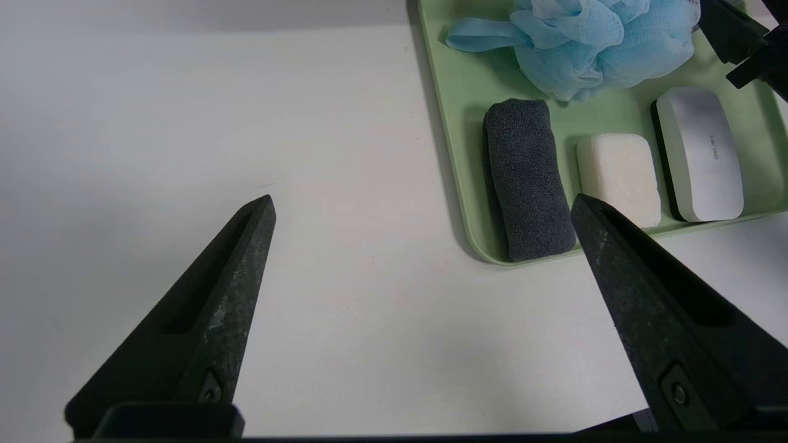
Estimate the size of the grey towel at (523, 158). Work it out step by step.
Actual span ≈ 12.6 cm
Edges: (511, 99), (544, 256)
Span in pixels = √((544 − 511)² + (256 − 99)²) = 160 px
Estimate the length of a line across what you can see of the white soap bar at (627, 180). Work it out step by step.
Actual span ≈ 6.4 cm
Edges: (581, 187), (655, 176)
Span in pixels = √((655 − 581)² + (187 − 176)²) = 75 px
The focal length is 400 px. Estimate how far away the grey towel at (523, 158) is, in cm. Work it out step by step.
Distance from the camera = focal length × actual span ÷ span in pixels = 400 × 12.6 ÷ 160 = 31.5 cm
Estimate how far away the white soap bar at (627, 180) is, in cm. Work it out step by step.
Distance from the camera = focal length × actual span ÷ span in pixels = 400 × 6.4 ÷ 75 = 34.1 cm
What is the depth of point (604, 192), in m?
0.335
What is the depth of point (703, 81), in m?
0.416
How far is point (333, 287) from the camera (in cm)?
29.9
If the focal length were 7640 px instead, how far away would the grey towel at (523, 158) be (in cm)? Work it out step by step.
Distance from the camera = focal length × actual span ÷ span in pixels = 7640 × 12.6 ÷ 160 = 601.6 cm
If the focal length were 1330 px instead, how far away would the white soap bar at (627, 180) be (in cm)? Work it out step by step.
Distance from the camera = focal length × actual span ÷ span in pixels = 1330 × 6.4 ÷ 75 = 113.5 cm
